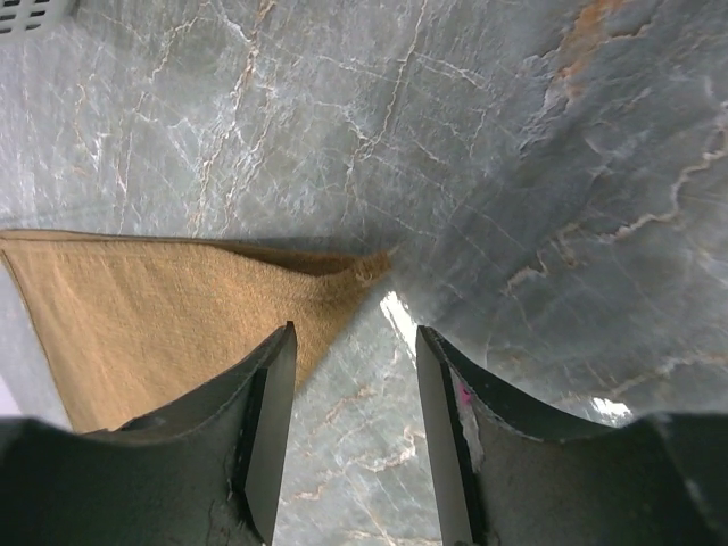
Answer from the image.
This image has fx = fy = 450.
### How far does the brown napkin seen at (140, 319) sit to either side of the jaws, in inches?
For the fingers to line up with the brown napkin seen at (140, 319), the hand should shift 5.8 inches to the left.

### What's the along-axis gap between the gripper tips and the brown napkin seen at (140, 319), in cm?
Measured along the approach axis, the fingertips are short of the brown napkin seen at (140, 319) by 9.2 centimeters.

